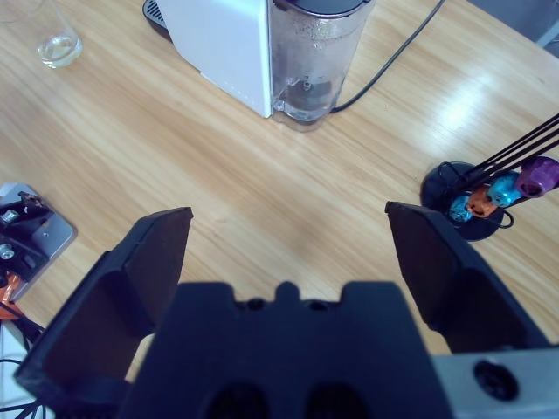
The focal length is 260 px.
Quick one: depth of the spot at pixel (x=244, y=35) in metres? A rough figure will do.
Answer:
approximately 0.26 meters
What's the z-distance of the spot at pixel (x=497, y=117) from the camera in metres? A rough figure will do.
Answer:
approximately 0.39 meters
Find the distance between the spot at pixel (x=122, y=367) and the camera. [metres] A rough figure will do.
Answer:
approximately 0.08 meters
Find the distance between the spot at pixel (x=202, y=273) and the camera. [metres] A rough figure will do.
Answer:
approximately 0.31 meters
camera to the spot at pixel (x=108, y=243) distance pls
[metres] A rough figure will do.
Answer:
approximately 0.32 meters
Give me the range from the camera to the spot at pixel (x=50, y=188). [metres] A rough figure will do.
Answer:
approximately 0.33 meters
